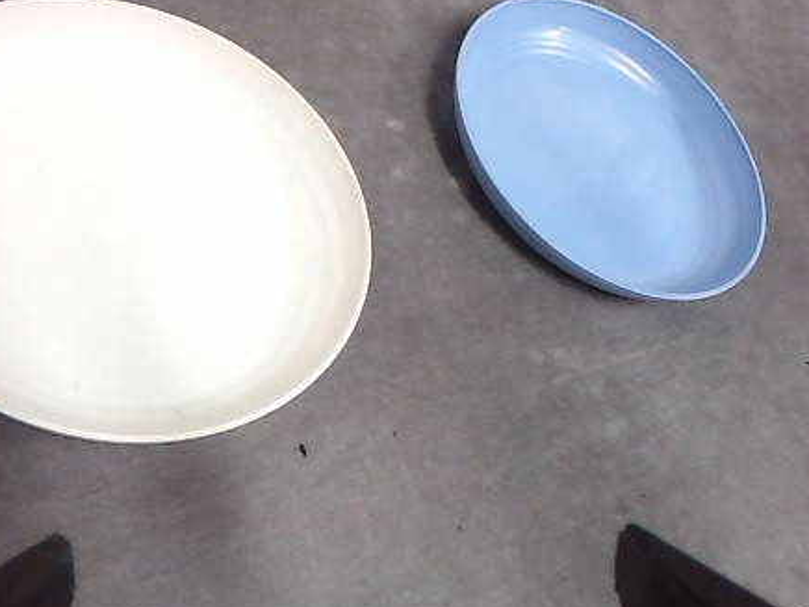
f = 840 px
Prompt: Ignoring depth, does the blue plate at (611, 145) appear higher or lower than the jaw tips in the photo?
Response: higher

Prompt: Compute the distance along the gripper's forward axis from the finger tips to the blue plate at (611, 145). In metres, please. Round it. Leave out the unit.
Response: 0.40

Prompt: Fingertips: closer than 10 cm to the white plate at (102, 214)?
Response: no

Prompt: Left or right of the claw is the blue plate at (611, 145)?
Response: right

